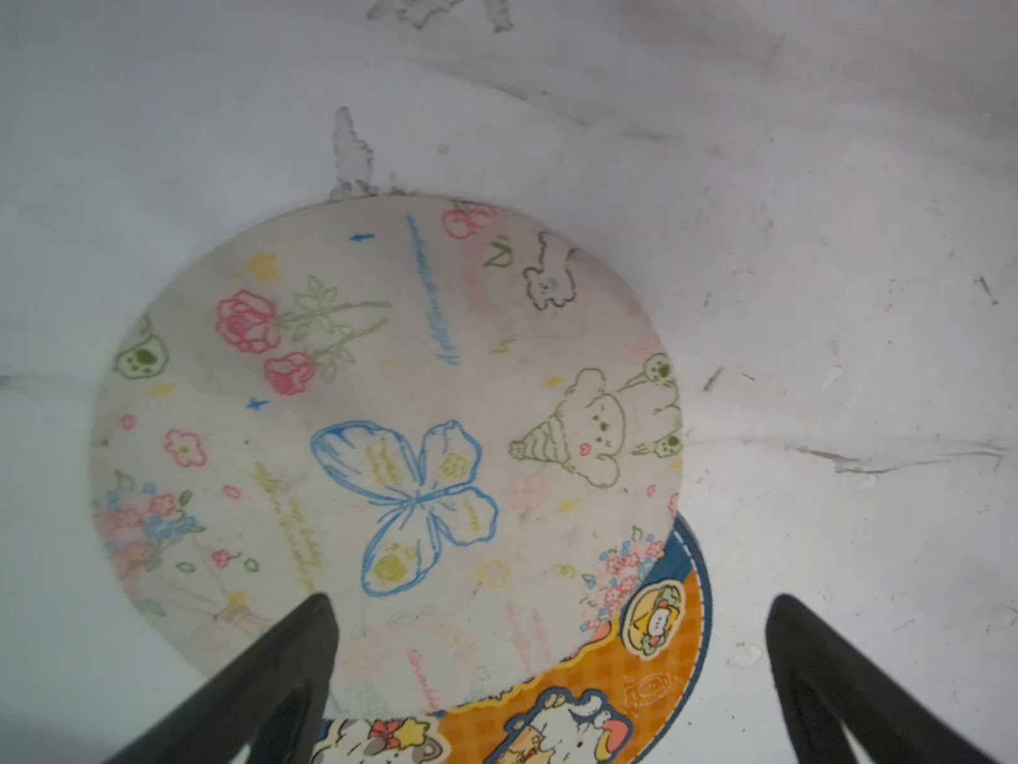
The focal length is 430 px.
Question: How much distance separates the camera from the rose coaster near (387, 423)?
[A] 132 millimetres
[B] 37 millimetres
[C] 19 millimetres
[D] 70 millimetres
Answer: [A] 132 millimetres

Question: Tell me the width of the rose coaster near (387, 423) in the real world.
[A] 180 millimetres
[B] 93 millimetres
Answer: [A] 180 millimetres

